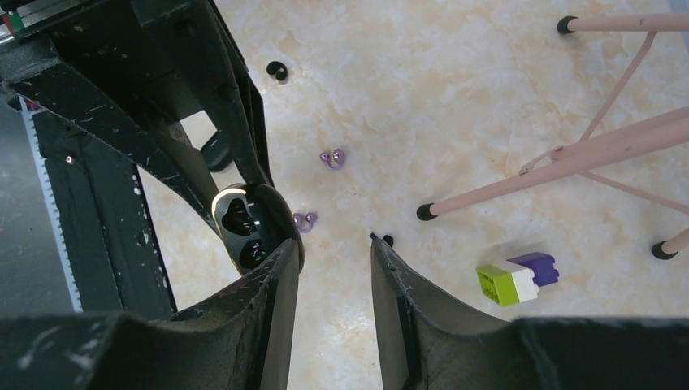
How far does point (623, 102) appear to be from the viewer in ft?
1.393

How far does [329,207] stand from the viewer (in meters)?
0.443

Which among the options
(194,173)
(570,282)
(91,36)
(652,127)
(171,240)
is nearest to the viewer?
(91,36)

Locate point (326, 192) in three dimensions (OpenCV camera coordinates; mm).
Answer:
(-23, -7, 444)

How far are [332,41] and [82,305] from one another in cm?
47.3

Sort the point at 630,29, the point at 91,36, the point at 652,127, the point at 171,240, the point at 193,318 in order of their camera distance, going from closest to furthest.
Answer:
the point at 193,318 < the point at 91,36 < the point at 652,127 < the point at 630,29 < the point at 171,240

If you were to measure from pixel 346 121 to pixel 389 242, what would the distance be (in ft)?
0.528

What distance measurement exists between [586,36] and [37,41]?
0.532 meters

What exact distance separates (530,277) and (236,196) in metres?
0.321

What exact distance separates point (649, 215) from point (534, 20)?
27.6 cm

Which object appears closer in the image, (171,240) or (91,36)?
(91,36)

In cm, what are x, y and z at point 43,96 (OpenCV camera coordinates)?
(-10.2, -3.4, 11.8)

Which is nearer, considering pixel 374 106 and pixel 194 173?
pixel 194 173

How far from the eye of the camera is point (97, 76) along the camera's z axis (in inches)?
5.16

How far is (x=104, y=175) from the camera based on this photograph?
46.2cm

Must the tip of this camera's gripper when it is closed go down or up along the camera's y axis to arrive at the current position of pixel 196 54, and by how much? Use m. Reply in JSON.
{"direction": "up", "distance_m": 0.073}

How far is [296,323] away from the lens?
0.440 m

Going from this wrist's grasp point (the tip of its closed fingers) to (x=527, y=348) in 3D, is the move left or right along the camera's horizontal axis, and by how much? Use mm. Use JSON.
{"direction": "right", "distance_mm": 21}

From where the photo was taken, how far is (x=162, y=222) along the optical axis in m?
0.457

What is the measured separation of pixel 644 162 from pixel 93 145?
0.702 meters

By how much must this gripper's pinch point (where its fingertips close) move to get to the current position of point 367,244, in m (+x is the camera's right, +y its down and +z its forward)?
(0.032, 0.038, 0.289)

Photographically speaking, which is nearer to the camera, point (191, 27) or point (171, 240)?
point (191, 27)

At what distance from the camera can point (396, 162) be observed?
440 millimetres

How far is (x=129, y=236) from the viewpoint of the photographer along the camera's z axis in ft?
1.503

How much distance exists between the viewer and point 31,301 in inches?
18.00

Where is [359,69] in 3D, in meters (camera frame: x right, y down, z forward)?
(0.019, -0.164, 0.448)

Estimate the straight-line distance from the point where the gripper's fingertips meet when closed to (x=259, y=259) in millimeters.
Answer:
49
